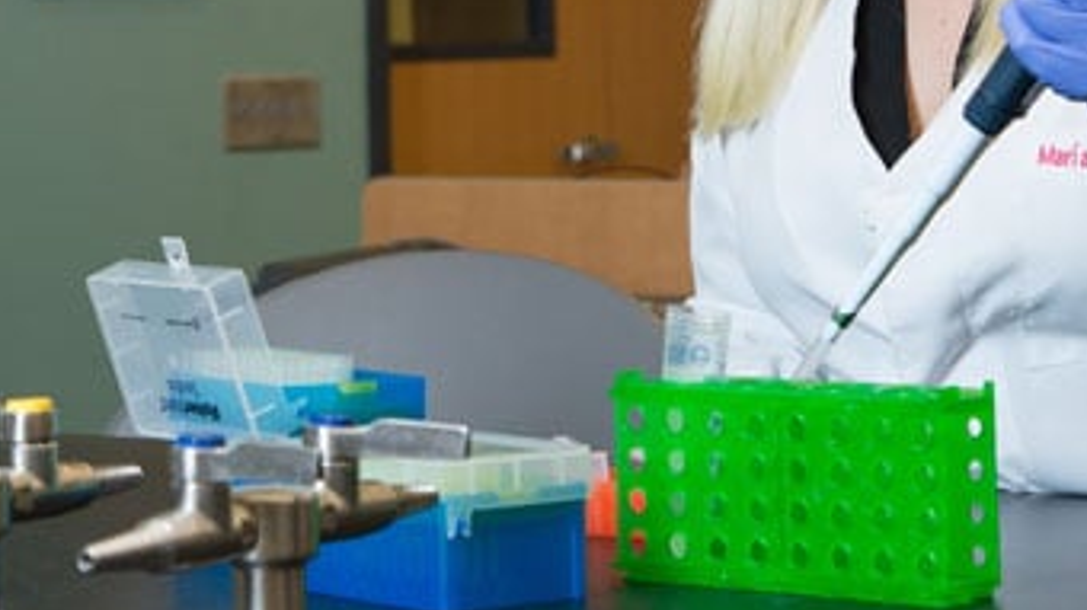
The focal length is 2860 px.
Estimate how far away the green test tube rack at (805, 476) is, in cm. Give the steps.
Edge pixels: (615, 486), (998, 498)
Real span ~ 16.9 cm
Apparent span = sqrt((998 - 615)**2 + (498 - 486)**2) = 383 px
Depth = focal length * real span / apparent span = 2860 * 16.9 / 383 = 126.2 cm
